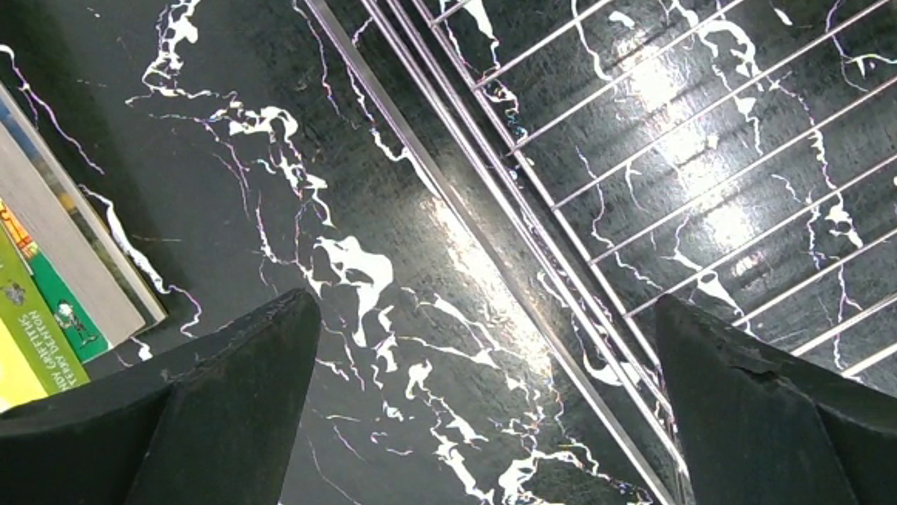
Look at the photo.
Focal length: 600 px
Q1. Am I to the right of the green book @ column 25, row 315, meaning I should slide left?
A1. Yes.

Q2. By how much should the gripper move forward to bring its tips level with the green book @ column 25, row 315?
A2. Close to 4.7cm.

